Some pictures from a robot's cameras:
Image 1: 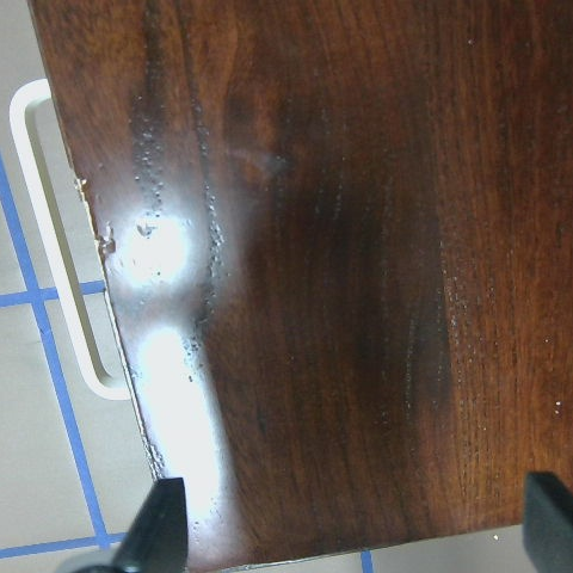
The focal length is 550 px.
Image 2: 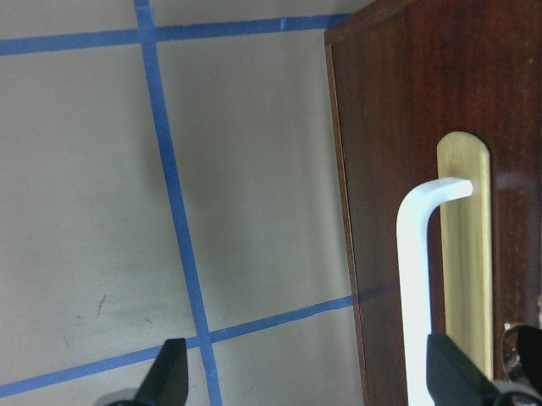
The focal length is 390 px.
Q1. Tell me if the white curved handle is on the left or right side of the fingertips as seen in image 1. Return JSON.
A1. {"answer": "left"}

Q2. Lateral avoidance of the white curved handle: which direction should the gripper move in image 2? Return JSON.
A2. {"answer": "left"}

